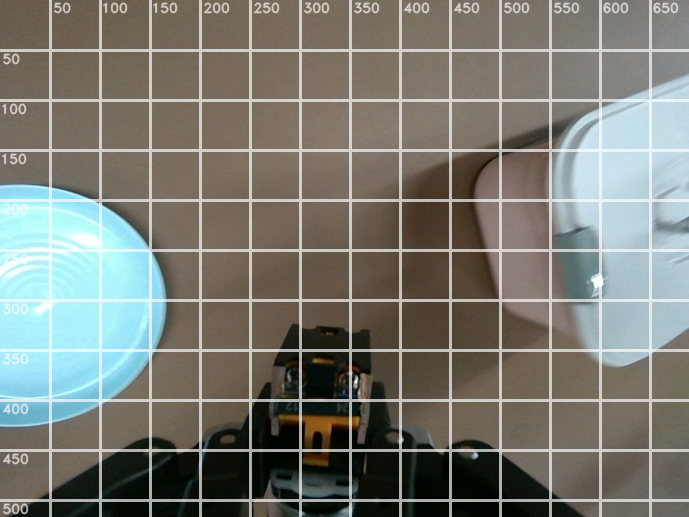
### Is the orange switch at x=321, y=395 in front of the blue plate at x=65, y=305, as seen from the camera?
Yep

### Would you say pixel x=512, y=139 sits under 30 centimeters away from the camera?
Nope

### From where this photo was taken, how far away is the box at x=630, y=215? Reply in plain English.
Estimated at 37.0 centimeters.

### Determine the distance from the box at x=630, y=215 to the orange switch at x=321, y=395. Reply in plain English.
Approximately 36.8 centimeters.

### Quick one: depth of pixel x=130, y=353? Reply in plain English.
Its depth is about 35.2 centimeters.

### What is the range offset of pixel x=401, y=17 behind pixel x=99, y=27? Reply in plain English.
My estimate is 10.2 centimeters.

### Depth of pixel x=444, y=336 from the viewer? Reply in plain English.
Approximately 48.7 centimeters.

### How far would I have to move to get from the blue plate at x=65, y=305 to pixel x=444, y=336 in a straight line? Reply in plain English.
That's roughly 37.7 centimeters.

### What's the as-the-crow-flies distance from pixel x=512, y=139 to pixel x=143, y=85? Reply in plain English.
Best guess: 40.4 centimeters.

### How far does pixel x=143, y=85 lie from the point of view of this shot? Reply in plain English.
Close to 34.9 centimeters.

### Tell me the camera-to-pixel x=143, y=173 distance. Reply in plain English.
The camera is 35.4 centimeters from pixel x=143, y=173.

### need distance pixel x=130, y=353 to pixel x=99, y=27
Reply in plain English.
They're about 26.8 centimeters apart.

